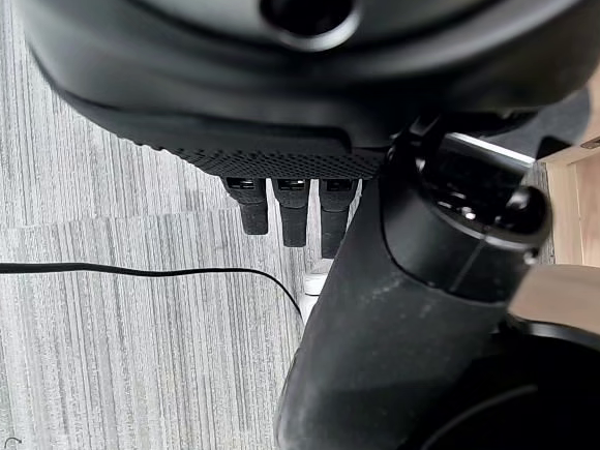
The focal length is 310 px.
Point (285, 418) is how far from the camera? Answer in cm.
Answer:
Estimated at 11.0 cm.
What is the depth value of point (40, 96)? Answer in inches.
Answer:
Roughly 27.9 in.
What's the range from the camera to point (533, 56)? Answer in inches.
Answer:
Depth: 1.9 in.
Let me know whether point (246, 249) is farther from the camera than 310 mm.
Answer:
yep
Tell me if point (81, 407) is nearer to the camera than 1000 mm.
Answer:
yep
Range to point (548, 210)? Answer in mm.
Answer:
Roughly 59 mm from the viewpoint.
